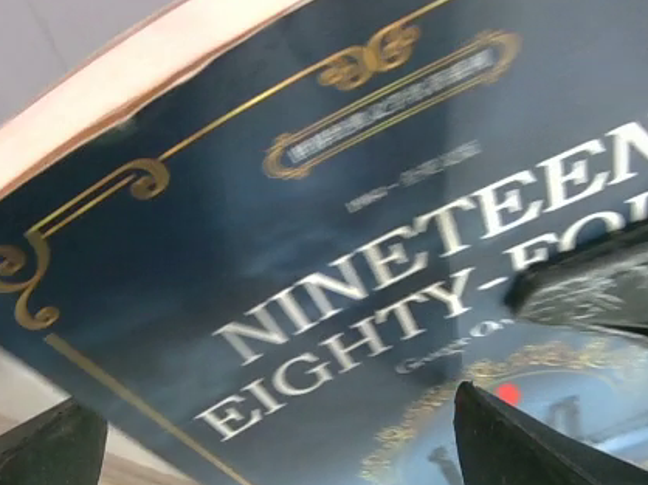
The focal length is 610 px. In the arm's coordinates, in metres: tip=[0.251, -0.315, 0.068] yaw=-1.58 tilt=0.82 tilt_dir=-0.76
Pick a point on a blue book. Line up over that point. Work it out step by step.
Blue book: at (253, 233)
Where the gripper would land: (278, 403)
Gap right in the image ≈ -0.023 m
Gap up in the image ≈ 0.048 m
Image right, in the arm's axes = (cos(yaw), sin(yaw)) = (cos(-1.58), sin(-1.58)) = (-0.009, -1.000)
Image up, in the arm's axes = (-sin(yaw), cos(yaw)) = (1.000, -0.009)
Move = gap right × image right + gap up × image up = -0.023 × (-0.009, -1.000) + 0.048 × (1.000, -0.009) = (0.048, 0.023) m
New position = tip + move = (0.251, -0.315) + (0.048, 0.023) = (0.299, -0.292) m
Distance to move = √(0.048² + 0.023²) = 0.053 m
Already lined up (within 0.02 m)? 0.053 ≥ 0.02, so no
